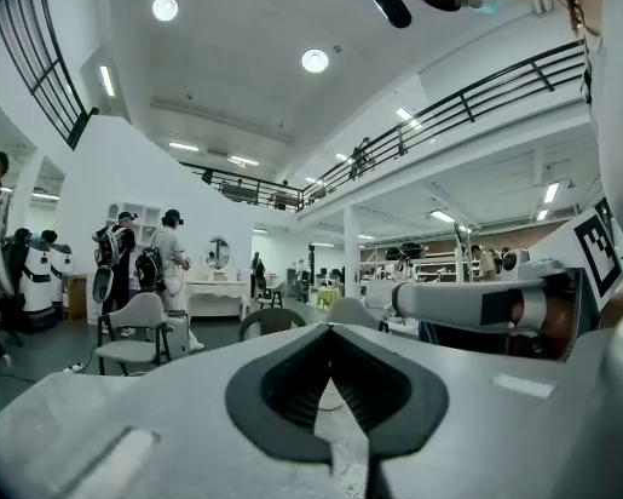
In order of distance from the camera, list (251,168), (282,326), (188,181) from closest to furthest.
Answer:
(282,326), (188,181), (251,168)

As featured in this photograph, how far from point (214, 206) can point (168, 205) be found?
0.821 meters

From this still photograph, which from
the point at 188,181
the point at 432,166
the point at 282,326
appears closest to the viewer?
the point at 282,326

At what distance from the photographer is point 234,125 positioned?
534.2 cm

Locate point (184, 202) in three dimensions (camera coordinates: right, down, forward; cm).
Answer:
(-224.2, -77.7, 283.9)

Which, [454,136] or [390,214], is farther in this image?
[390,214]

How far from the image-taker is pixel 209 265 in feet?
9.879

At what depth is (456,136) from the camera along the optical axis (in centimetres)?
178.5

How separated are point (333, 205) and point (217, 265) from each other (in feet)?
9.393

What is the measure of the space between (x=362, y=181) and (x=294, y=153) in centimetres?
473.6

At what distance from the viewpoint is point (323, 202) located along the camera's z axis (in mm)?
4542

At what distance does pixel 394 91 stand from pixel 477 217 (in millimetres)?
4635

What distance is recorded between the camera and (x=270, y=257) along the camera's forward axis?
6105 millimetres

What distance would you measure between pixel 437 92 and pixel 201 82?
5.927 m

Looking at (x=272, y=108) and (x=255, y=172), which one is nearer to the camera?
(x=272, y=108)

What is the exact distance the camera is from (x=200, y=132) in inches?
219.44

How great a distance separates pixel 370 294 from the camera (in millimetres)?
2698

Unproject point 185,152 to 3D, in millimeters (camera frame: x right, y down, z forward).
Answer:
(-5357, -3948, 6313)

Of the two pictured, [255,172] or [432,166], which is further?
[255,172]

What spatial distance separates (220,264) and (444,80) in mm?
5313

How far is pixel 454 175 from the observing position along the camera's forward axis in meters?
2.218

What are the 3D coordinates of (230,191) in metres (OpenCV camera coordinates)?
(-2.366, -1.628, 4.952)

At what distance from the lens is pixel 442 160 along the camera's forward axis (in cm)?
209.1
